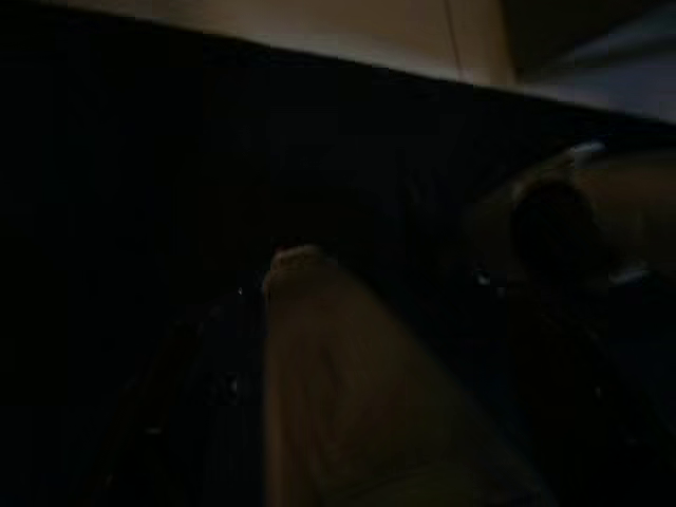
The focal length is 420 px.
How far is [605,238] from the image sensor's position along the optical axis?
9.94 inches

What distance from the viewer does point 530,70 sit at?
2.160 feet

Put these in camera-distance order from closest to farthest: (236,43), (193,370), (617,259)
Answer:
(193,370)
(617,259)
(236,43)

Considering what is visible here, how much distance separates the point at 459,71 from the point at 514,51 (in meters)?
0.092

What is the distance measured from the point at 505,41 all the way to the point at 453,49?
8.8cm

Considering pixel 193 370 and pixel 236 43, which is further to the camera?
pixel 236 43

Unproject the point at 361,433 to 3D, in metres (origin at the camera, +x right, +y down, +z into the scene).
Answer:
(0.006, 0.045, 0.106)

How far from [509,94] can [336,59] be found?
28.5cm

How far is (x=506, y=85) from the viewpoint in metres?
0.672

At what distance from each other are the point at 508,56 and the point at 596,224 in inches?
20.32

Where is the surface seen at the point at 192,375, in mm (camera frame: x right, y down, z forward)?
(-26, 22, 76)

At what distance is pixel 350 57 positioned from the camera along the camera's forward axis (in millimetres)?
622

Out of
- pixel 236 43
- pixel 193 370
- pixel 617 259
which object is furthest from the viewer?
pixel 236 43

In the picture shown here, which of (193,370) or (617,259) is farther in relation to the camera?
(617,259)

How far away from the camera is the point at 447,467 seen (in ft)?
0.314

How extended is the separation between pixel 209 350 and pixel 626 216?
0.253 metres

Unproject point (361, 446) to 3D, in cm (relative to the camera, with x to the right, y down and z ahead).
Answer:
(0.6, 4.6, 10.2)

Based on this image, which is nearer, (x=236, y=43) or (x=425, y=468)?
(x=425, y=468)

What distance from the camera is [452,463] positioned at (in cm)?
9.4

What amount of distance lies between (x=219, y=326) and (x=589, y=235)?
0.831 ft

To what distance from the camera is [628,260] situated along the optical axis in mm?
240

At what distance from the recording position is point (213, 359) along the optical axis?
0.085 metres

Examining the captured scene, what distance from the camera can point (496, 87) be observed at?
2.202 ft
